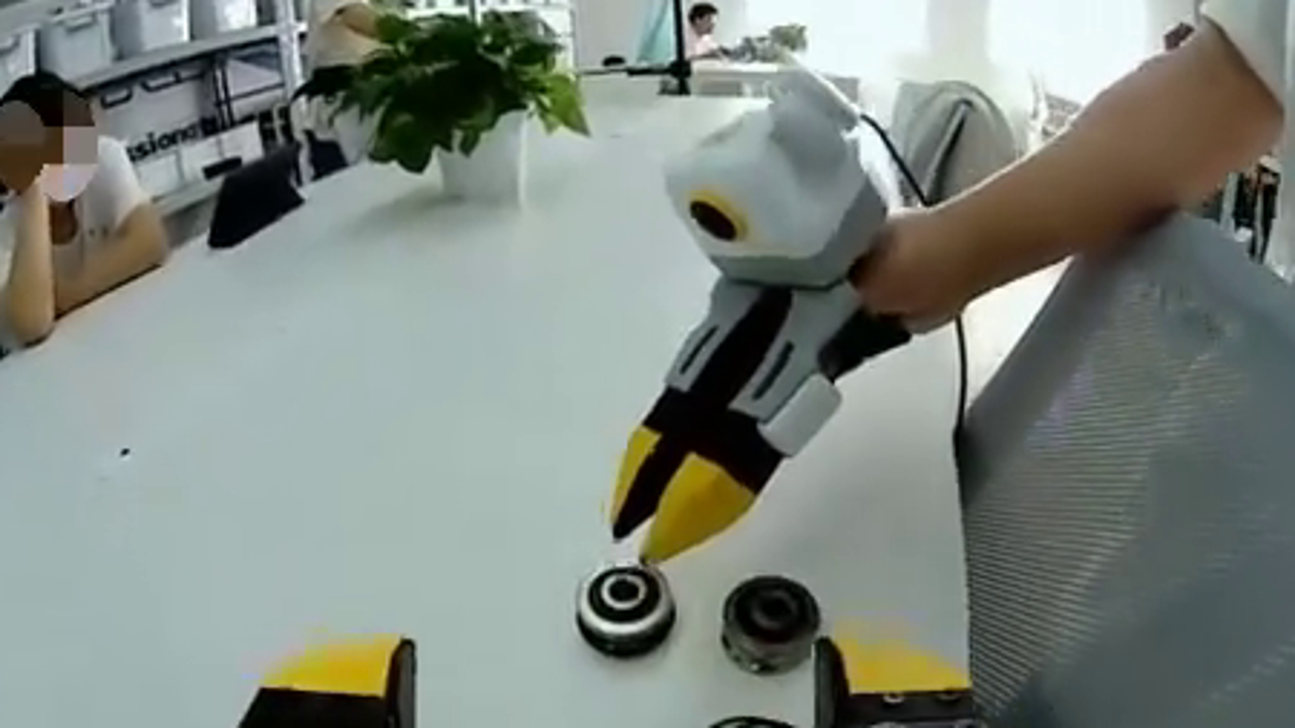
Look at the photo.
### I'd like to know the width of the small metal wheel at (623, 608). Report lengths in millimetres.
42 millimetres

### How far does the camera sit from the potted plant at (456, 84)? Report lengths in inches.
29.6 inches

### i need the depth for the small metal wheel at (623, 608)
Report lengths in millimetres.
247 millimetres

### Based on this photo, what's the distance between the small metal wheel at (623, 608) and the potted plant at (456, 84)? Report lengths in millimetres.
749 millimetres

